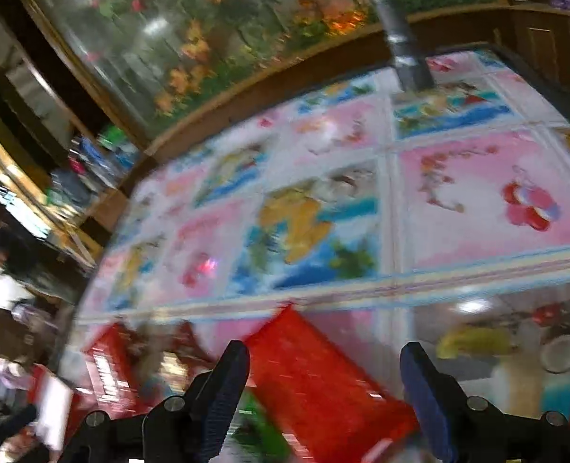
checking depth order, the surface at (x=461, y=229) or the surface at (x=138, y=245) nearer the camera?
=> surface at (x=461, y=229)
does the camera sit more than 170 centimeters from the surface at (x=366, y=35)
=> No.
What distance separates the surface at (x=384, y=432) from the camera, in centimetres? Leave out the unit.
=> 9.7
need distance the surface at (x=366, y=35) to the surface at (x=138, y=245)
In centimetres, please. Leave out the unit.
=> 102.2
I want to know how far the surface at (x=235, y=358) is from the camera. In centimetres, please. Leave out the unit.
=> 10.0
